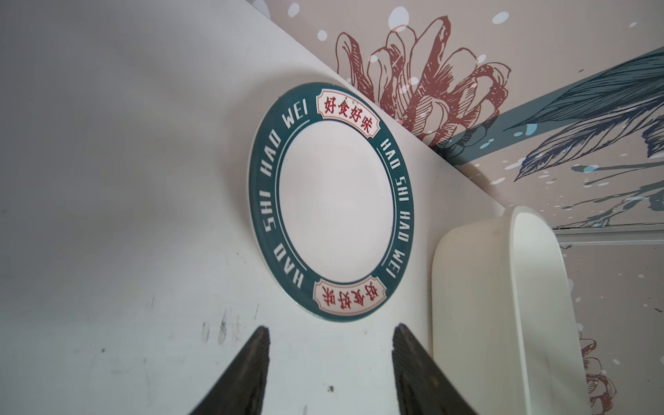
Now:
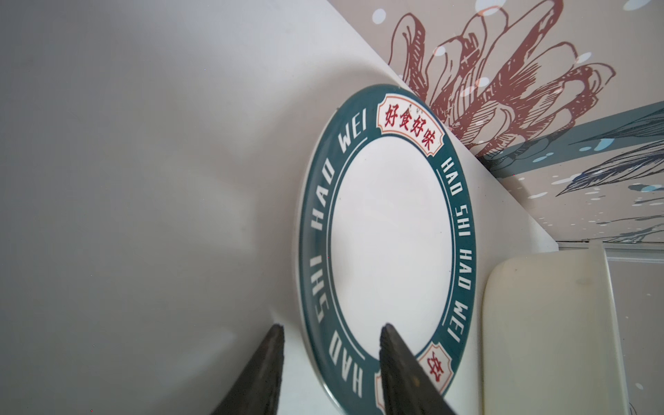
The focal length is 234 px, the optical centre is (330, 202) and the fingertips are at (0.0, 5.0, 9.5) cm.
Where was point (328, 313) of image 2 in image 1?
[275, 230]
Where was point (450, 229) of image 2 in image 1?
[391, 195]
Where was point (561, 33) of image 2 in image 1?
[457, 41]
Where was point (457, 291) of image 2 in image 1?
[396, 242]
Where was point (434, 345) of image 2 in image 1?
[372, 278]
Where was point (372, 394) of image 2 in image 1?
[310, 292]
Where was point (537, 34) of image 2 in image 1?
[440, 43]
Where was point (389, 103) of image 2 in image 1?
[326, 96]
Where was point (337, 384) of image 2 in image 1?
[281, 275]
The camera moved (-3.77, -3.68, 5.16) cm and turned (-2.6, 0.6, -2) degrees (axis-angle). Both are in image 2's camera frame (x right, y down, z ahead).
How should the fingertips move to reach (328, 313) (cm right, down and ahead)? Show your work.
Same point in image 1: (275, 230)
Lens distortion: small
Corrected for the turn = (275, 230) rotated by (2.6, -0.6, 2) degrees = (272, 217)
Disparity in y = 217 - 313 = -96 px
Pixels from centre = 217 - 202 = 15 px
Depth = (focal length * move down - pixels from centre * move ahead) / disparity = (234 * (-3.68) - 15 * 5.16) / (-96) = (-861.12 - 77.4) / (-96) = -938.52 / (-96) = 9.8 cm
Right of the camera ≈ -0.1 cm
Down from the camera ≈ 4.3 cm
From the fingertips = (right, down, depth) - fingertips = (-0.1, 4.3, 9.8) - (0.0, 5.0, 9.5) = (-0.1, -0.7, 0.3) cm
If I closed now, would that point be between the fingertips? maybe
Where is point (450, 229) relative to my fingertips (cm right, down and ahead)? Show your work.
Same point in image 1: (391, 195)
Lens distortion: small
Corrected for the turn = (391, 195) rotated by (2.6, -0.6, 2) degrees = (389, 186)
Disparity in x = 389 - 450 = -61 px
Pixels from centre = 389 - 330 = 59 px
Depth = (focal length * move right - pixels from centre * move ahead) / disparity = (234 * (-3.77) - 59 * 5.16) / (-61) = (-882.18 - 304.44) / (-61) = -1186.62 / (-61) = 19.5 cm
Right of the camera = (x - centre x) * depth / focal length = (450 - 330) * 19.5 / 234 = 10.0 cm
Down from the camera = (y - centre y) * depth / focal length = (229 - 202) * 19.5 / 234 = 2.2 cm
From the fingertips = (right, down, depth) - fingertips = (10.0, 2.2, 19.5) - (0.0, 5.0, 9.5) = (10.0, -2.8, 10.0) cm
If I closed now, would that point be between the fingertips? no
